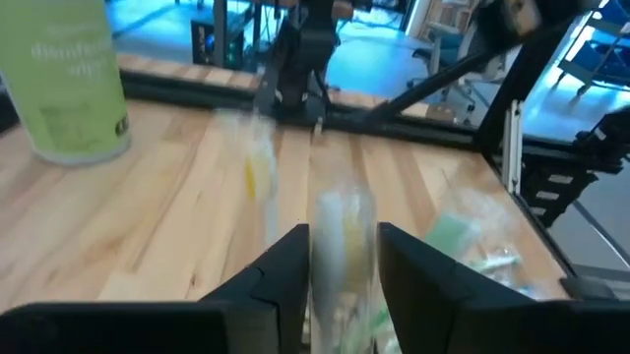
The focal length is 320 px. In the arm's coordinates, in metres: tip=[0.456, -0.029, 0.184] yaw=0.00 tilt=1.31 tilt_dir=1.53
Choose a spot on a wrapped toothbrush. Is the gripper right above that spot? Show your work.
Wrapped toothbrush: at (344, 221)
Where the gripper would land: (346, 235)
Offset right in the picture: about -0.004 m
Offset up in the picture: about -0.005 m (measured in the arm's xy plane; from this camera angle, the point appears above the landing spot)
Picture right, in the arm's axes = (cos(yaw), sin(yaw)) = (cos(0.00), sin(0.00)) = (1.000, 0.000)
Picture up, in the arm's axes = (-sin(yaw), cos(yaw)) = (0.000, 1.000)
Move = offset right * picture right + offset up * picture up = -0.004 * (1.000, 0.000) + (-0.005) * (0.000, 1.000) = (-0.004, -0.005) m
Goal = tip + move = (0.456, -0.029) + (-0.004, -0.005) = (0.452, -0.034) m
Length of the move = sqrt((-0.004)^2 + (-0.005)^2) = 0.006 m
Lined up (within 0.02 m)? 0.006 < 0.02, so yes
